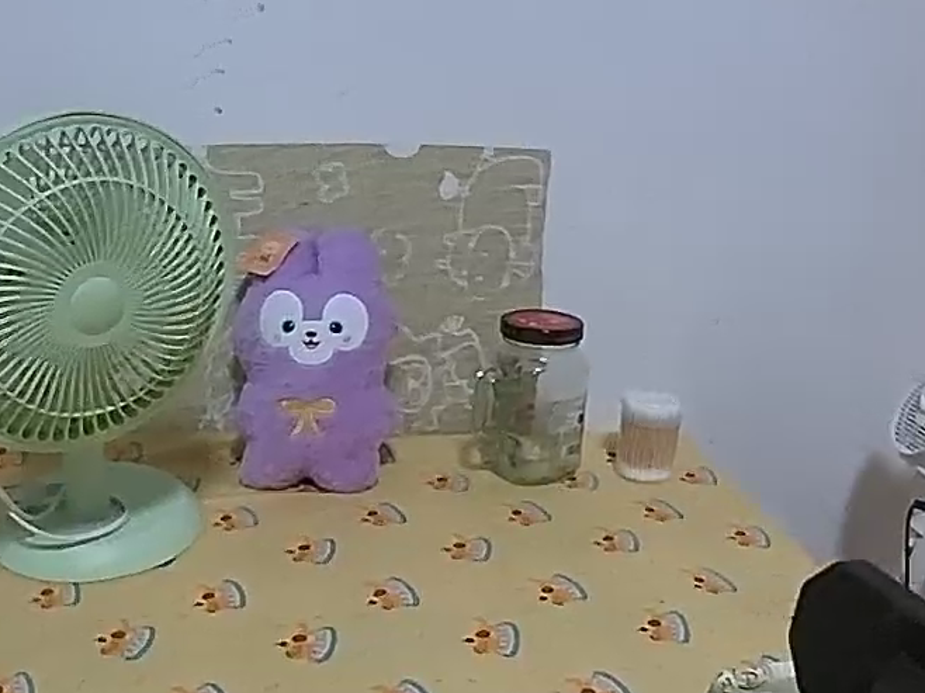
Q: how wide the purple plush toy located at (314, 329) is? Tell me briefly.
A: Around 0.123 m, I'd say.
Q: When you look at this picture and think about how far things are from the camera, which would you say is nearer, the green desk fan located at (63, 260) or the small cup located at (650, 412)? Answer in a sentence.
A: That's the green desk fan.
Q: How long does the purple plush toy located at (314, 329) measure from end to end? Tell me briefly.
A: 0.218 m.
